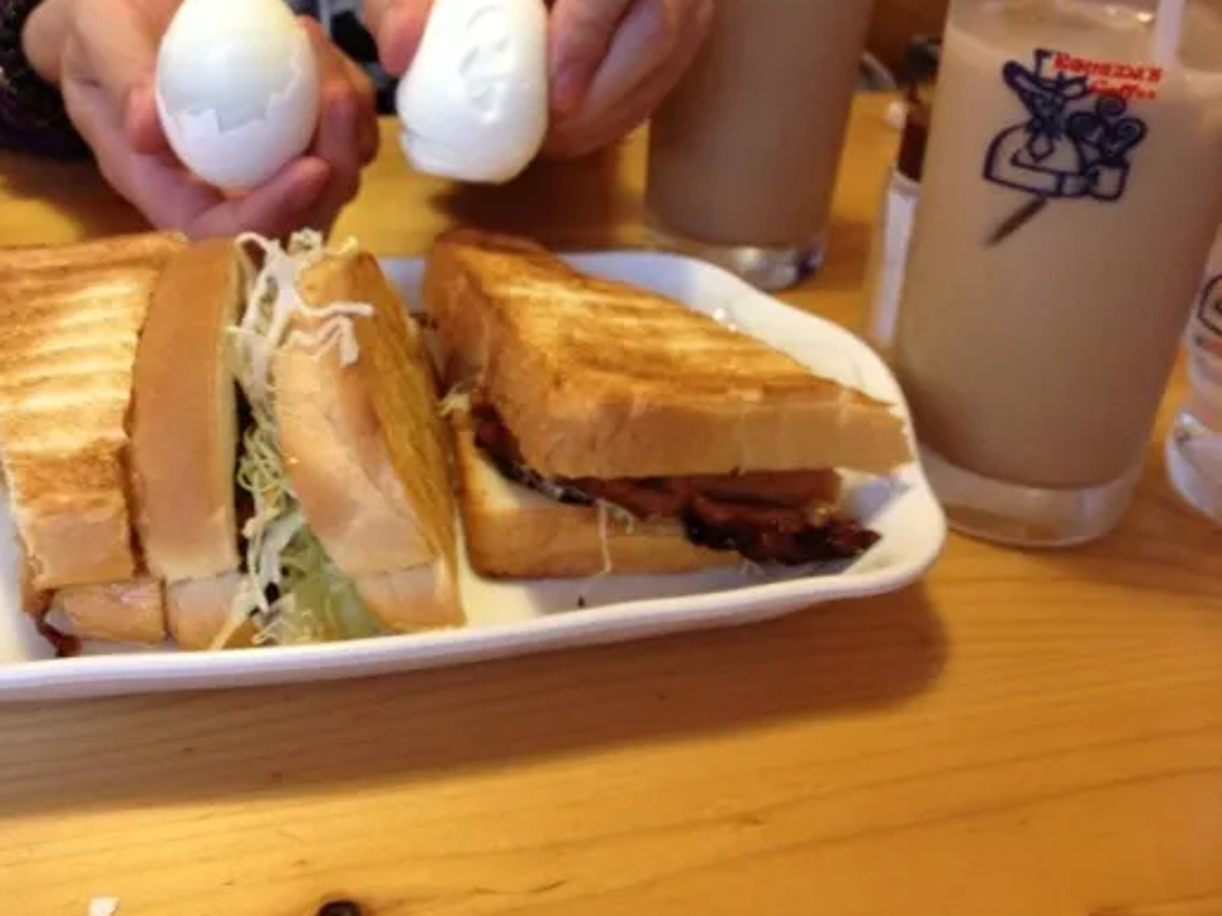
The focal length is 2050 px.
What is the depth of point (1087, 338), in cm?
49.1
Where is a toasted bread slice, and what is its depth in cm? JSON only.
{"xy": [634, 373], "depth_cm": 49.2}
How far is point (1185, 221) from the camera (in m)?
0.48
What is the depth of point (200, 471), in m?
0.46
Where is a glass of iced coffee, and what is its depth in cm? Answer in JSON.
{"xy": [769, 41], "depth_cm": 60.6}
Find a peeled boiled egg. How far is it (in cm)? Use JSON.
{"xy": [478, 79], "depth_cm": 53.5}
